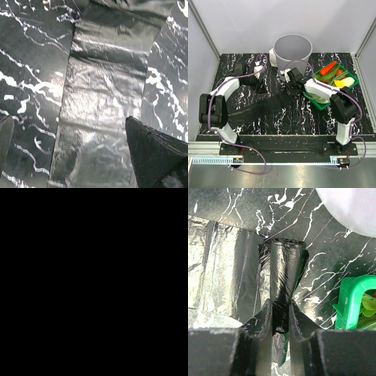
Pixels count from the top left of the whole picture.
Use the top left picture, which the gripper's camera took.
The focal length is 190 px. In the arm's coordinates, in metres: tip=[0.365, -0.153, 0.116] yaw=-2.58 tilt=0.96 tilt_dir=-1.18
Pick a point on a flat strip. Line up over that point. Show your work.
Flat strip: pixel (104, 99)
Spot straight below the gripper: (49, 116)
Gap right in the picture ≈ 0.075 m
Gap up in the picture ≈ 0.024 m
Picture right, in the arm's axes = (cos(yaw), sin(yaw)) = (cos(-2.58), sin(-2.58)) = (-0.846, -0.533)
Picture up, in the arm's axes = (-sin(yaw), cos(yaw)) = (0.533, -0.846)
Move = gap right · picture right + gap up · picture up = 0.075 · (-0.846, -0.533) + 0.024 · (0.533, -0.846) = (-0.051, -0.060) m
New position = tip + move = (0.365, -0.153) + (-0.051, -0.060) = (0.314, -0.213) m
Length of the move = √((-0.051)² + (-0.060)²) = 0.079 m
Lined up before moving (within 0.02 m)? 0.079 ≥ 0.02, so no
